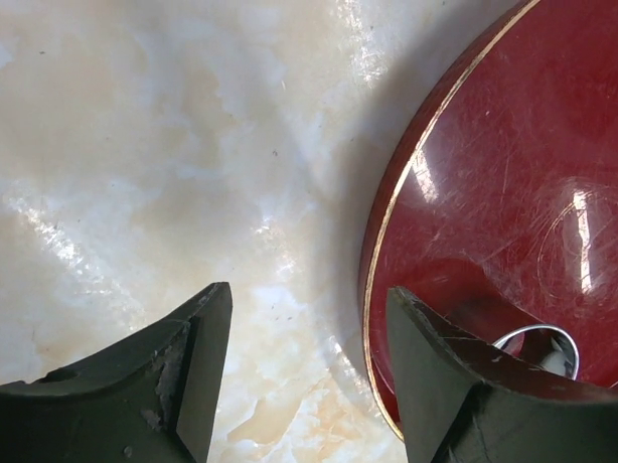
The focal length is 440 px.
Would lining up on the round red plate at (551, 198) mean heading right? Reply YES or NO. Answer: YES
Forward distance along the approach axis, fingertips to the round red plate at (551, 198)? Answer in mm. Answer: 82
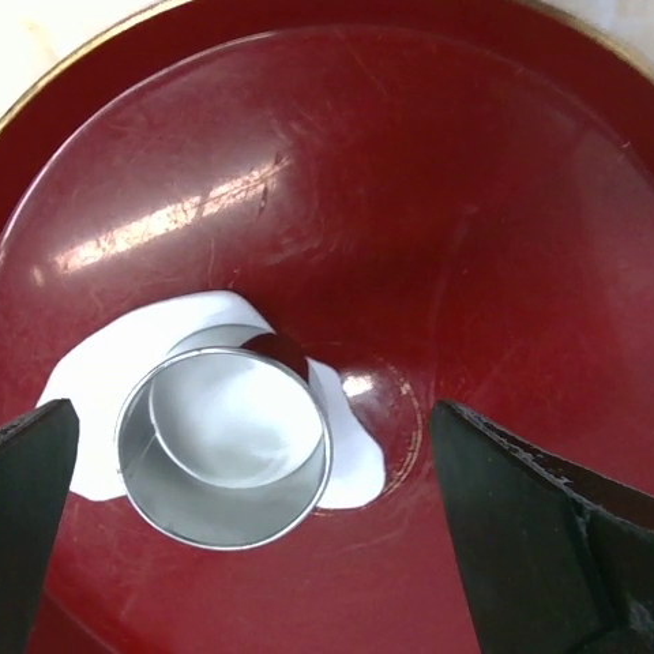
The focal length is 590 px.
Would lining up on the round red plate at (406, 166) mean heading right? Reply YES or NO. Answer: YES
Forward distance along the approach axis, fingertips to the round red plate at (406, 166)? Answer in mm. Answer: 91
